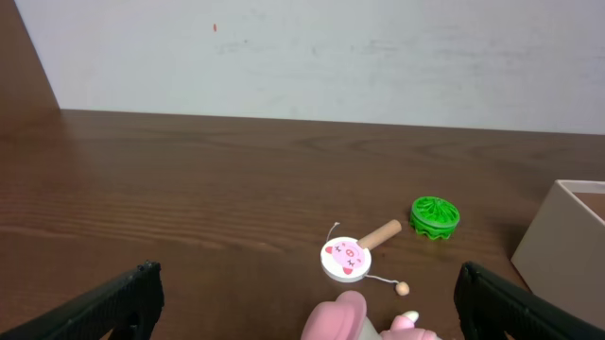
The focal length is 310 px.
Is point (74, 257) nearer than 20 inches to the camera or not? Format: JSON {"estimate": true}
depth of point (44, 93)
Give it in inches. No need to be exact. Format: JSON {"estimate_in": 24}
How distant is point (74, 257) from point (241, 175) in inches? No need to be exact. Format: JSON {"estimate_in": 8}
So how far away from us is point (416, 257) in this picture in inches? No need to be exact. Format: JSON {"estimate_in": 13}
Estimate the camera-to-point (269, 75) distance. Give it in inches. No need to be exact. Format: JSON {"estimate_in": 22}
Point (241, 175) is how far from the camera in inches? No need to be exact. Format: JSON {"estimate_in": 17}
